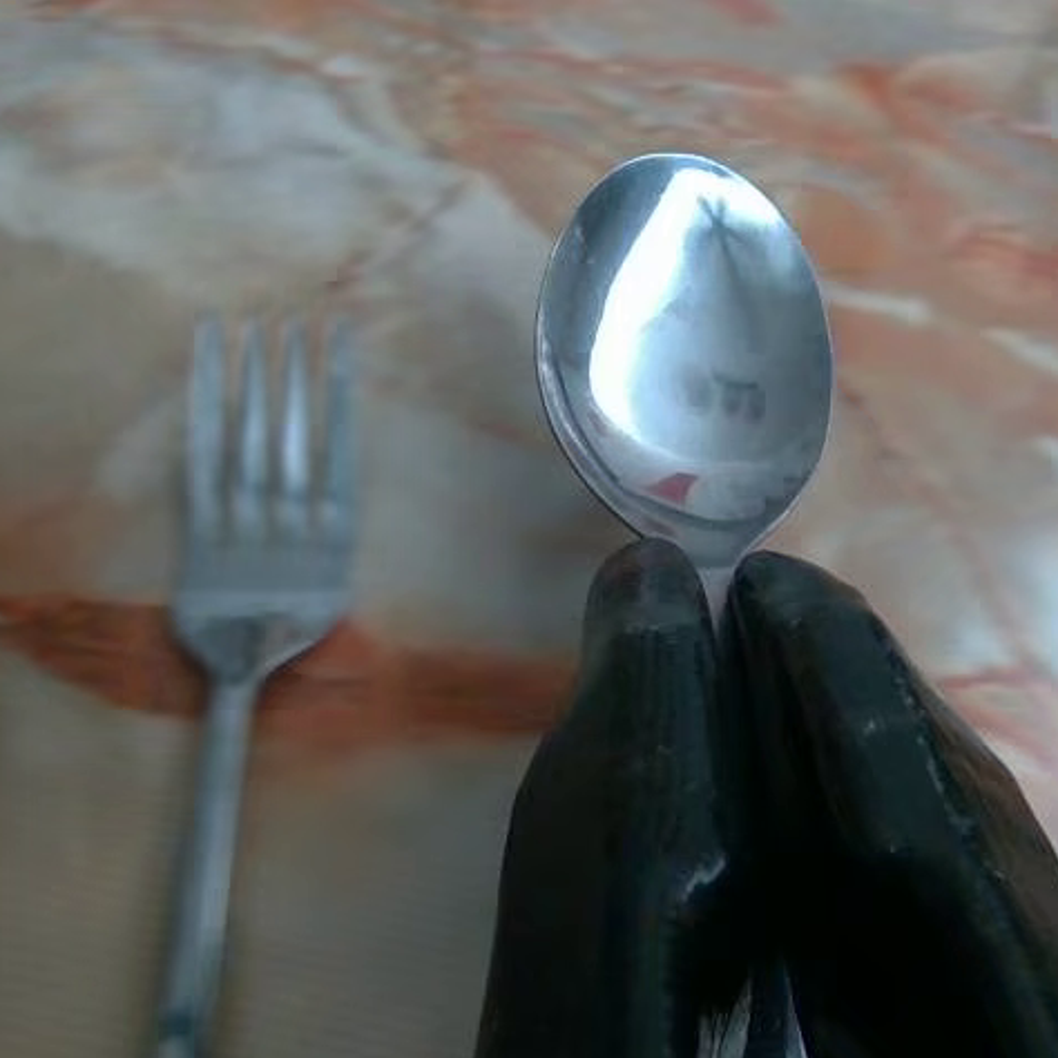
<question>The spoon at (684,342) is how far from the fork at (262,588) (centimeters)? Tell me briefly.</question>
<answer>The spoon at (684,342) lies at a distance from the fork at (262,588) of about 6.6 centimeters.</answer>
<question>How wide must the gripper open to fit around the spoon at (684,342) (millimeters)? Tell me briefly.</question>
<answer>The breadth of the spoon at (684,342) is about 49 millimeters.</answer>
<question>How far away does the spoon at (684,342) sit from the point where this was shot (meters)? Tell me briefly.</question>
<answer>The spoon at (684,342) sits 0.126 meters from the camera.</answer>
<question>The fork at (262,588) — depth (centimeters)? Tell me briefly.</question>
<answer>The range from the camera to the fork at (262,588) is 11.6 centimeters.</answer>
